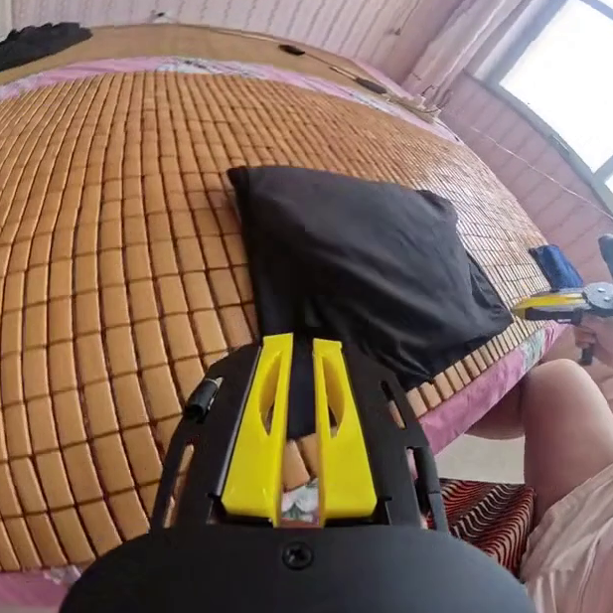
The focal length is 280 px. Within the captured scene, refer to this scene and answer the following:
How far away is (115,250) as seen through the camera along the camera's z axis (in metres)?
0.214

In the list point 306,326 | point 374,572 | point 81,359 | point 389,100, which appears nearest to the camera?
point 374,572

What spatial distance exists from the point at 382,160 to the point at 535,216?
4.600 feet

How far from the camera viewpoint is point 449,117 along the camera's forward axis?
4.954 ft

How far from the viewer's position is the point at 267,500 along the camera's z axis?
5.6cm

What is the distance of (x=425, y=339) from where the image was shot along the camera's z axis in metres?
0.270

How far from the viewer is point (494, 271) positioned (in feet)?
1.581

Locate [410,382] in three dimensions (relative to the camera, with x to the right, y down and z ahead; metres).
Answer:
(0.102, 0.072, 0.254)

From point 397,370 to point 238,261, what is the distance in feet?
0.594

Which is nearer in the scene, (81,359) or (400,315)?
(81,359)

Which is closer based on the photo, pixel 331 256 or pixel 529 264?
pixel 331 256

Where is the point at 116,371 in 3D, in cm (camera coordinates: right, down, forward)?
(-13.5, 4.3, 16.9)

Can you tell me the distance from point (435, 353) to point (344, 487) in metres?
0.253

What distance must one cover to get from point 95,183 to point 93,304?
165 millimetres

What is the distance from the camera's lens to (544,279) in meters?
0.631

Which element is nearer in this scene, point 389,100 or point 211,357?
point 211,357

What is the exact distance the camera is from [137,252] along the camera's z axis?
221mm

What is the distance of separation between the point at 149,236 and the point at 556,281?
95.3 centimetres

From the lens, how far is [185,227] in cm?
25.5

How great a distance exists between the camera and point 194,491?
56 mm

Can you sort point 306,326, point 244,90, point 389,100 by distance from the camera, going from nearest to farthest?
point 306,326 < point 244,90 < point 389,100

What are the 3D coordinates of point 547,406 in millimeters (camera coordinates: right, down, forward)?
(412, 159, 347)

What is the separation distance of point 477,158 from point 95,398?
4.872ft
